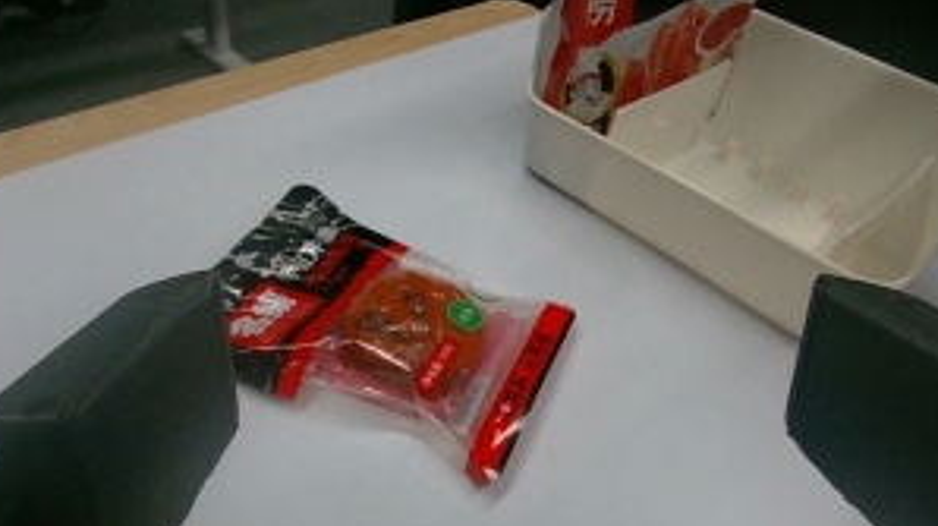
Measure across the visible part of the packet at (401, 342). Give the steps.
Real span ≈ 15.4 cm
Edges: (225, 260), (532, 404)
Apparent span = √((532 - 225)² + (404 - 260)²) = 339 px
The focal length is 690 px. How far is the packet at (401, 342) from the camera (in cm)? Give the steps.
Distance = focal length × real span / apparent span = 690 × 15.4 / 339 = 31.3 cm
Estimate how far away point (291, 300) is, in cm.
30.5
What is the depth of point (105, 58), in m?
1.749
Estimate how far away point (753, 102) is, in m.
0.424
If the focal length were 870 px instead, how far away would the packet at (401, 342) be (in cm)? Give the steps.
Distance = focal length × real span / apparent span = 870 × 15.4 / 339 = 39.5 cm
